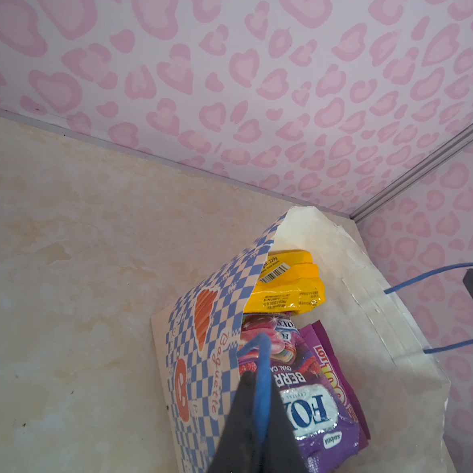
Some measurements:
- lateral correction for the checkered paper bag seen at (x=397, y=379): right
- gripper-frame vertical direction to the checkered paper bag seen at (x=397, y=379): down
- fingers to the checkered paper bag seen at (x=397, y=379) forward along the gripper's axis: 5.3 in
